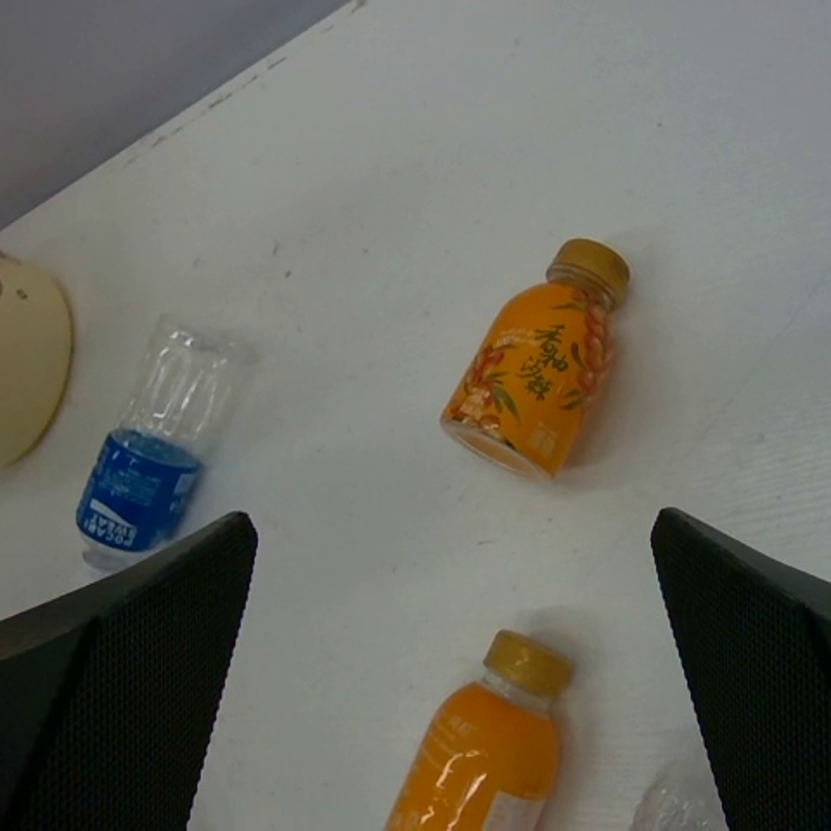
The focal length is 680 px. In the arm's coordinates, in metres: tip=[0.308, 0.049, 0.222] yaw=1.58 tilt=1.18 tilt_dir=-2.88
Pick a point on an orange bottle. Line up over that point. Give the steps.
Orange bottle: at (483, 771)
Spot straight below the gripper: (686, 550)
Offset right in the image ~ -0.080 m
Offset up in the image ~ -0.096 m
Image right, in the arm's axes = (cos(yaw), sin(yaw)) = (cos(1.58), sin(1.58)) = (-0.009, 1.000)
Image up, in the arm's axes = (-sin(yaw), cos(yaw)) = (-1.000, -0.009)
Move = offset right * image right + offset up * image up = -0.080 * (-0.009, 1.000) + (-0.096) * (-1.000, -0.009) = (0.097, -0.079) m
New position = tip + move = (0.308, 0.049) + (0.097, -0.079) = (0.405, -0.030) m
Distance to move = sqrt(0.097**2 + (-0.079)**2) = 0.125 m
Lined up before the move (within 0.02 m)? 0.125 >= 0.02, so no
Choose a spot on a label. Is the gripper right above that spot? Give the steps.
Label: at (144, 476)
Spot straight below the gripper: (686, 550)
Offset right in the image ~ -0.343 m
Offset up in the image ~ 0.056 m
Image right, in the arm's axes = (cos(yaw), sin(yaw)) = (cos(1.58), sin(1.58)) = (-0.009, 1.000)
Image up, in the arm's axes = (-sin(yaw), cos(yaw)) = (-1.000, -0.009)
Move = offset right * image right + offset up * image up = -0.343 * (-0.009, 1.000) + 0.056 * (-1.000, -0.009) = (-0.053, -0.344) m
New position = tip + move = (0.308, 0.049) + (-0.053, -0.344) = (0.255, -0.295) m
Distance to move = sqrt((-0.053)**2 + (-0.344)**2) = 0.348 m
Lined up (within 0.02 m)? 0.348 >= 0.02, so no
